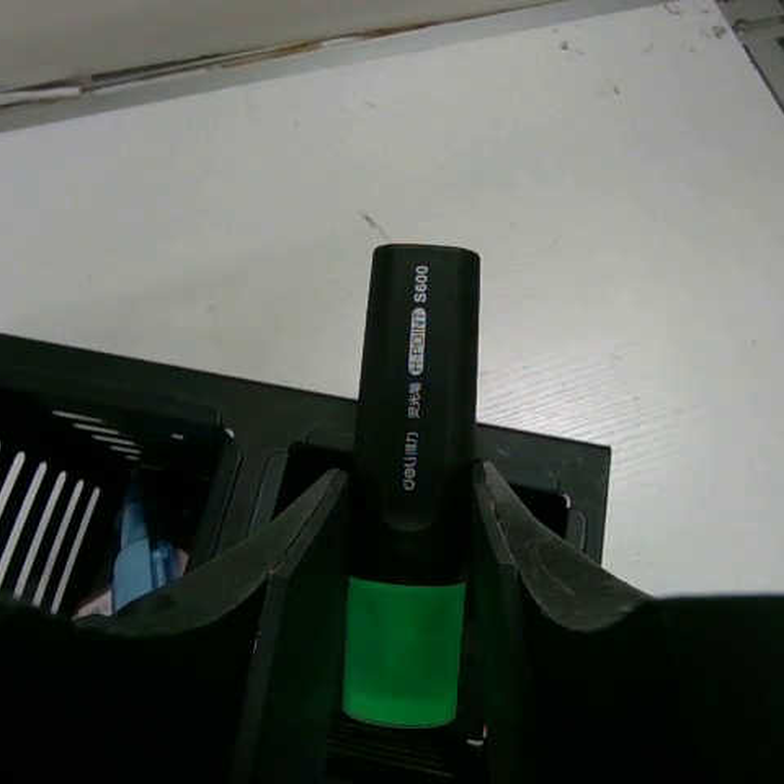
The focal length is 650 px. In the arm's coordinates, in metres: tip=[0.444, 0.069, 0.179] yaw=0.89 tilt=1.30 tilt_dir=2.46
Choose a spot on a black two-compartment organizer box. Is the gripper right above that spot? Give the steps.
Black two-compartment organizer box: at (30, 436)
Going straight down, the gripper lands at: (411, 480)
Gap right in the picture ≈ -0.119 m
Gap up in the picture ≈ 0.027 m
Picture right, in the arm's axes = (cos(yaw), sin(yaw)) = (cos(0.89), sin(0.89)) = (0.629, 0.777)
Picture up, in the arm's axes = (-sin(yaw), cos(yaw)) = (-0.777, 0.629)
Move = gap right * picture right + gap up * picture up = -0.119 * (0.629, 0.777) + 0.027 * (-0.777, 0.629) = (-0.096, -0.075) m
New position = tip + move = (0.444, 0.069) + (-0.096, -0.075) = (0.348, -0.006) m
Distance to move = sqrt((-0.096)^2 + (-0.075)^2) = 0.122 m
Lined up (within 0.02 m)? 0.122 >= 0.02, so no
